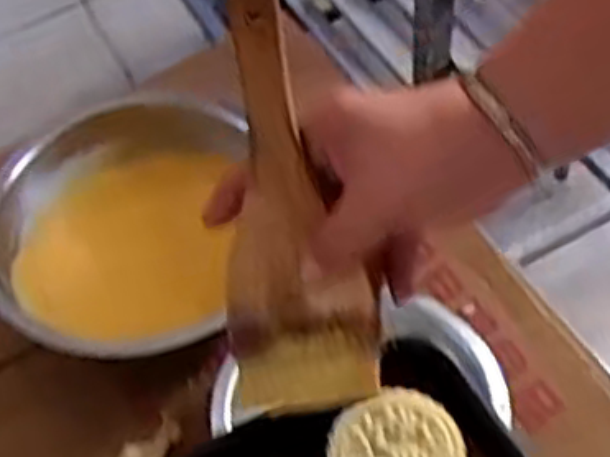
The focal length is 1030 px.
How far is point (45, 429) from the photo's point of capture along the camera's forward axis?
76.5 centimetres

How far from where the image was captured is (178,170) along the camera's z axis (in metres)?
0.811

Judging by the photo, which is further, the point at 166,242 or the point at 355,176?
the point at 166,242

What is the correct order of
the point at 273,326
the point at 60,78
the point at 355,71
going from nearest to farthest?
the point at 273,326 < the point at 355,71 < the point at 60,78

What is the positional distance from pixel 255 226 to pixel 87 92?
125.6 cm

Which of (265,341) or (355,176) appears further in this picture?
(265,341)

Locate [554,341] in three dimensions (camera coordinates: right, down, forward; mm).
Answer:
(176, 79, 725)

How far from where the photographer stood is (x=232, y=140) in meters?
0.813

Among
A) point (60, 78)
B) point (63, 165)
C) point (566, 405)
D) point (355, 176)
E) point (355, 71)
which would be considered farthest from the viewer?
point (60, 78)

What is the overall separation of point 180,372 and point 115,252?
10.6cm

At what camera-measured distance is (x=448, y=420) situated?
53.9 centimetres

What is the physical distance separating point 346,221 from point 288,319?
2.63 inches

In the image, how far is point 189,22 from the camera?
1722mm

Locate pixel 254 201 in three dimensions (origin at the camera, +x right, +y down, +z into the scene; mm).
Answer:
(-25, -13, 498)

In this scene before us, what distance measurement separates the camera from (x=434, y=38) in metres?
0.850

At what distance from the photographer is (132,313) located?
79.6cm

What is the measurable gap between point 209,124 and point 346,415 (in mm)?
333

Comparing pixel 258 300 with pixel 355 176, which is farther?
pixel 258 300

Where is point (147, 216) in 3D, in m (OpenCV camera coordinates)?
(-0.123, -0.010, 0.804)

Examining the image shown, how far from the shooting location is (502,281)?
0.753 metres

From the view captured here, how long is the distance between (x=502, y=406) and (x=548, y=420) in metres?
0.057

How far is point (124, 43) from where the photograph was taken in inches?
67.43

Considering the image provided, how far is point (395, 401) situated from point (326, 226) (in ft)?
0.417
